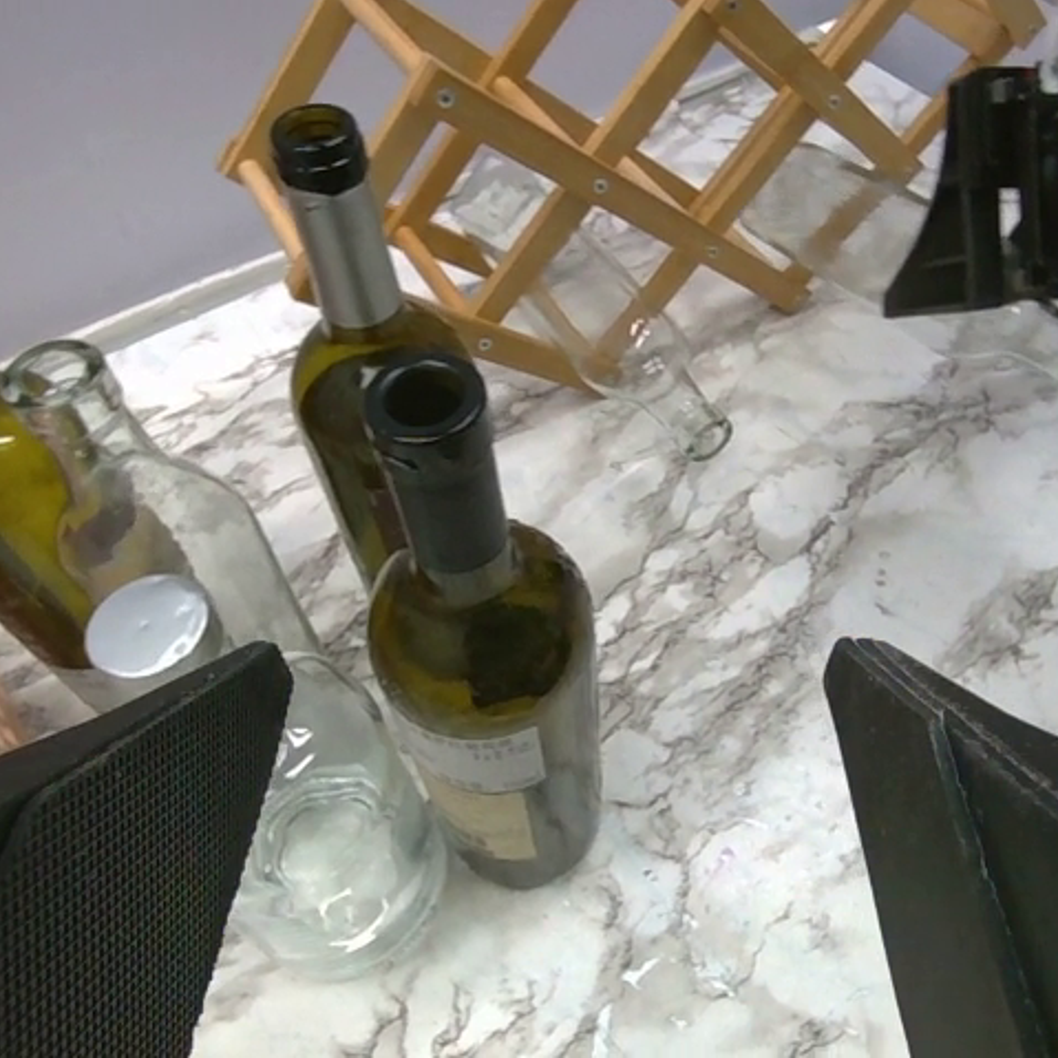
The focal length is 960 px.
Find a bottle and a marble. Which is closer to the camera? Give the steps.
Bottle: at (482, 621), depth: about 28.1 cm
Marble: at (977, 517), depth: about 55.7 cm
Depths: 28.1 < 55.7
Closer: bottle
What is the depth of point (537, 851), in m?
0.394
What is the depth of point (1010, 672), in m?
0.499
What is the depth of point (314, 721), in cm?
31.8
